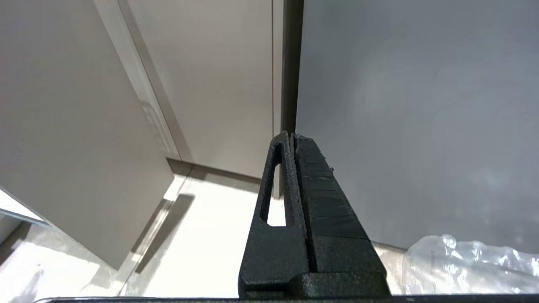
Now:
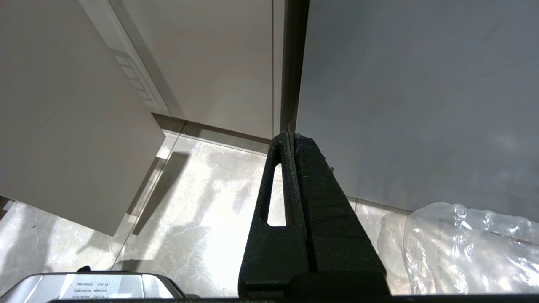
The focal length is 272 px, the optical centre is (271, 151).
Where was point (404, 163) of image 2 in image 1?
[390, 194]
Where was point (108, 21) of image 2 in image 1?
[137, 76]
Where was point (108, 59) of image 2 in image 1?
[134, 105]
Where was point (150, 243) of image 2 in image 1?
[152, 281]
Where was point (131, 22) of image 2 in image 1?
[156, 77]
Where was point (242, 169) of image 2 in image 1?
[243, 209]
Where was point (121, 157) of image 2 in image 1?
[134, 191]
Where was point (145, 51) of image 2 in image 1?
[164, 101]
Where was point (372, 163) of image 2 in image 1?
[362, 196]
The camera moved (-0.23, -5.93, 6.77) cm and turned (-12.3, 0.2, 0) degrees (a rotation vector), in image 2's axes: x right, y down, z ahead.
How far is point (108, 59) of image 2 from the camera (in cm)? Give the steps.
Match in image 1: (134, 105)
Lens distortion: small
Corrected for the turn = (134, 105) rotated by (12.3, -0.2, 0) degrees = (124, 42)
Parallax in y = 42 − 59 = -17 px
Pixels from centre = 42 − 151 = -109 px
Depth = (focal length × move down − pixels from centre × move ahead) / parallax = (272 × (-5.93) − (-109) × 6.77) / (-17) = (-1612.96 − (-737.93)) / (-17) = -875.03 / (-17) = 51.5 cm
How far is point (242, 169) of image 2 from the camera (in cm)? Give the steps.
Match in image 1: (243, 209)
Lens distortion: small
Corrected for the turn = (243, 209) rotated by (12.3, -0.2, 0) degrees = (243, 150)
Parallax in y = 150 − 169 = -19 px
Pixels from centre = 150 − 151 = -1 px
Depth = (focal length × move down − pixels from centre × move ahead) / parallax = (272 × (-5.93) − (-1) × 6.77) / (-19) = (-1612.96 − (-6.77)) / (-19) = -1606.19 / (-19) = 84.5 cm
